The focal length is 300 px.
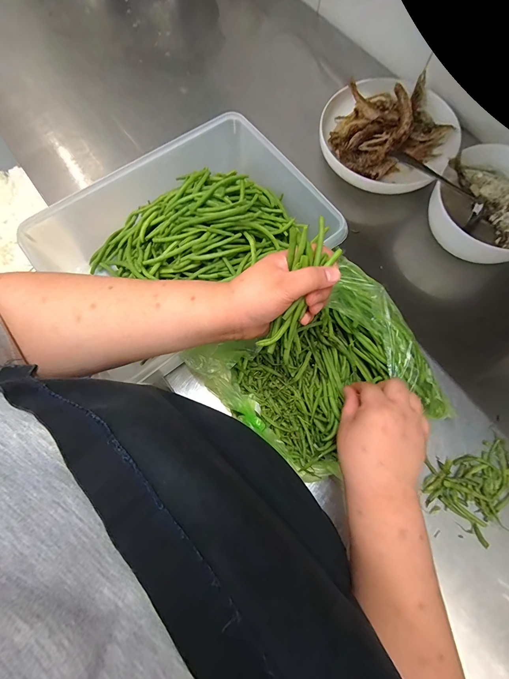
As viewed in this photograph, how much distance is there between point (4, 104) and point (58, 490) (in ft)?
2.607

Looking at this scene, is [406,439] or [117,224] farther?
[117,224]

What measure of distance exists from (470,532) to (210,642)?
1.286ft

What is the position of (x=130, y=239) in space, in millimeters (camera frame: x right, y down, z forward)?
(-192, -155, 464)

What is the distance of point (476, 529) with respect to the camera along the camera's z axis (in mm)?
378

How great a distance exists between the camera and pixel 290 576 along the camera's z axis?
0.181 metres

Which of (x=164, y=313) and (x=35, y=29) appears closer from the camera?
(x=164, y=313)

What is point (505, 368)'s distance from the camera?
0.562m

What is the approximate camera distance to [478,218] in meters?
0.455

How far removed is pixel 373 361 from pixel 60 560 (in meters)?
0.345

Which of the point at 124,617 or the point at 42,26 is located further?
the point at 42,26

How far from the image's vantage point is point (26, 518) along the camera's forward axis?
0.136 metres

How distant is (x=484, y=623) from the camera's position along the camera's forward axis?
0.350m

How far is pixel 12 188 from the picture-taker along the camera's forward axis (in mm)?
803

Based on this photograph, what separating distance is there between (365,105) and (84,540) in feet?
2.224

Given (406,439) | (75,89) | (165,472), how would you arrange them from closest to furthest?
(165,472) → (406,439) → (75,89)

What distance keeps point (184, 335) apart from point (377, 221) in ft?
1.575

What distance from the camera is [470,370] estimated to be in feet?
2.011

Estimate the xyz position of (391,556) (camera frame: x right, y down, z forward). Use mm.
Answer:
(114, 180, 250)

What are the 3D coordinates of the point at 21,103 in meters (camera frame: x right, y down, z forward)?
(-0.448, -0.453, 0.577)

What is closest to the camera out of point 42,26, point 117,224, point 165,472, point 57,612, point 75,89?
point 57,612

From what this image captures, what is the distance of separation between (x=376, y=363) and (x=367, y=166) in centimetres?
34.2

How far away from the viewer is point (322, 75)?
0.713 meters
